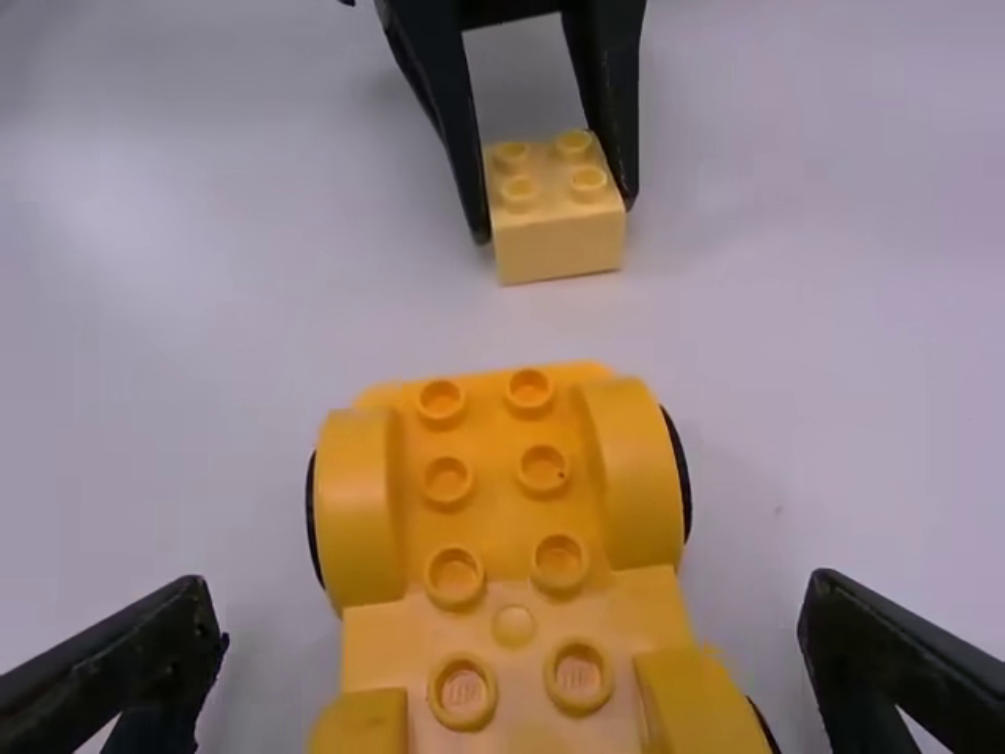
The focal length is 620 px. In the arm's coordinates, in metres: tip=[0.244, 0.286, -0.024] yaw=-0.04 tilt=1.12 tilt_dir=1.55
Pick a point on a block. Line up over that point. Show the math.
Block: pixel (558, 242)
Going straight down, the gripper lands at: (508, 610)
Offset right in the image: about 0.013 m
Offset up in the image: about 0.088 m
Image right, in the arm's axes = (cos(yaw), sin(yaw)) = (cos(-0.04), sin(-0.04)) = (0.999, -0.040)
Image up, in the arm's axes = (-sin(yaw), cos(yaw)) = (0.040, 0.999)
Move = offset right * image right + offset up * image up = 0.013 * (0.999, -0.040) + 0.088 * (0.040, 0.999) = (0.017, 0.087) m
New position = tip + move = (0.244, 0.286) + (0.017, 0.087) = (0.261, 0.373) m
Length of the move = sqrt(0.017^2 + 0.087^2) = 0.089 m
Lined up already (within 0.02 m)? 0.089 >= 0.02, so no
